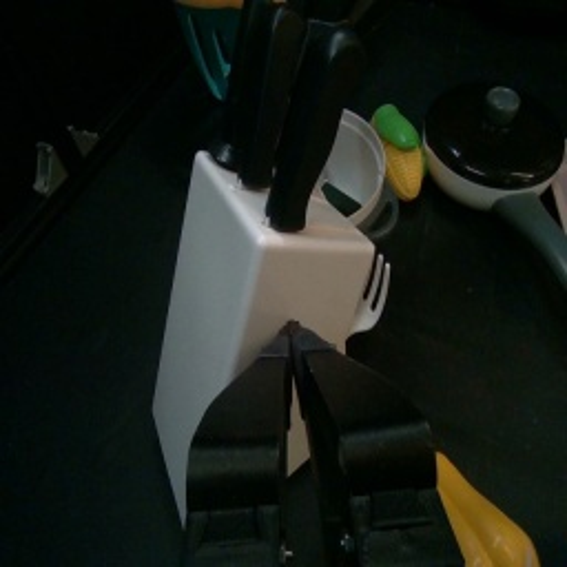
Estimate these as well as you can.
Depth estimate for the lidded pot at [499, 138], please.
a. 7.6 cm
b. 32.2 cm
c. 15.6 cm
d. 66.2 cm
b. 32.2 cm
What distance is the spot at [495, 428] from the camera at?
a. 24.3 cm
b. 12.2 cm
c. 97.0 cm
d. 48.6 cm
a. 24.3 cm
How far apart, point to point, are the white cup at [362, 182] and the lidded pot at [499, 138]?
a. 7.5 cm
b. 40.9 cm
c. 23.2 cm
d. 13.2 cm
d. 13.2 cm
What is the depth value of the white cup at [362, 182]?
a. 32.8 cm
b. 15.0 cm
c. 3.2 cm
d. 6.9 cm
a. 32.8 cm
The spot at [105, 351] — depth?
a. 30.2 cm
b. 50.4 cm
a. 30.2 cm
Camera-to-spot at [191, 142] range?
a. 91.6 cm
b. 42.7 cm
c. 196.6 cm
b. 42.7 cm
